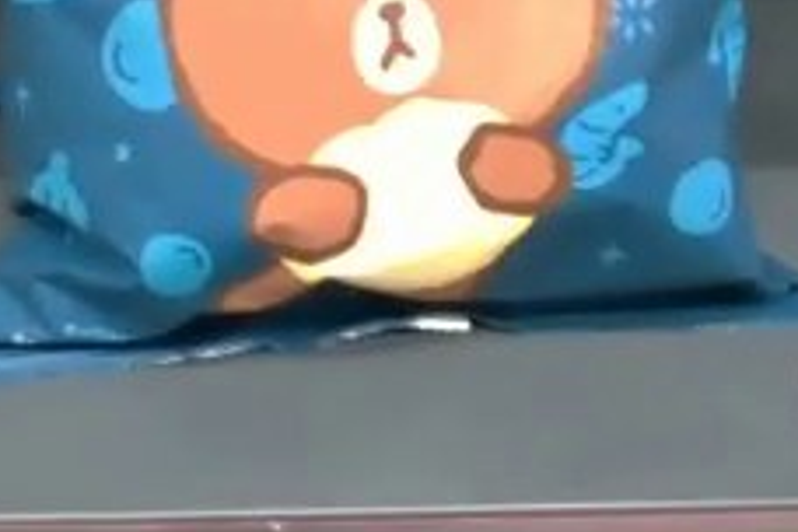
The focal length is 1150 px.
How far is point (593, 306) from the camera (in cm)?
29.0
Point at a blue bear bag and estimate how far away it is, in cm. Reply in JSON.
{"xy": [362, 54], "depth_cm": 23.5}
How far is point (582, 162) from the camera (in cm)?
25.5
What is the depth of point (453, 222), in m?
0.254
